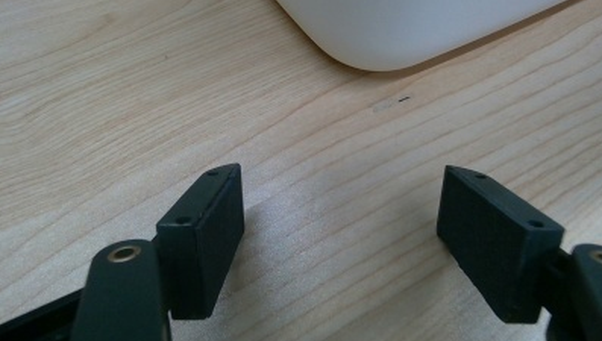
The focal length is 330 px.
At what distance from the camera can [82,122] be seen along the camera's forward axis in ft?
0.425

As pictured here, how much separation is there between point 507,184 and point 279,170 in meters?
0.081

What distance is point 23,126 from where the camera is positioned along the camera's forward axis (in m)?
0.129

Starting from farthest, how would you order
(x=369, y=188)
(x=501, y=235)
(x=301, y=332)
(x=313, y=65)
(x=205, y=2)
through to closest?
(x=205, y=2)
(x=313, y=65)
(x=369, y=188)
(x=301, y=332)
(x=501, y=235)

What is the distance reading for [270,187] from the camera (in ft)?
0.380

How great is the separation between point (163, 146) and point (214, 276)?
0.225 ft

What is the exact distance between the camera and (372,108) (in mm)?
132

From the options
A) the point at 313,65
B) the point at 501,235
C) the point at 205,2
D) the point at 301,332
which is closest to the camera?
the point at 501,235

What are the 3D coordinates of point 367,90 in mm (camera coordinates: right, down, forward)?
(28, -34, 137)

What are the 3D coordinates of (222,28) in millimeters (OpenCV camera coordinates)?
(-37, -67, 156)

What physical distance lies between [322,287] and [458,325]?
0.134ft

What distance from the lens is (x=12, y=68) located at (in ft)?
0.472

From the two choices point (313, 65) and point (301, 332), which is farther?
point (313, 65)

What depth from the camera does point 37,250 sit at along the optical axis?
0.345 ft

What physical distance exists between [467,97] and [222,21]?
4.61 inches

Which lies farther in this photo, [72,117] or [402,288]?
[72,117]

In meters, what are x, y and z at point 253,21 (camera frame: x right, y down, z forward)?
(-0.022, -0.071, 0.158)

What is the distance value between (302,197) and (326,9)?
70 millimetres

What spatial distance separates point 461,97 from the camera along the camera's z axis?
0.135 metres

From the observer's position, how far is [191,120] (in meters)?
0.130

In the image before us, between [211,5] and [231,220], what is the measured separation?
0.127 m

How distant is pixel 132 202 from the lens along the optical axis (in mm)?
113
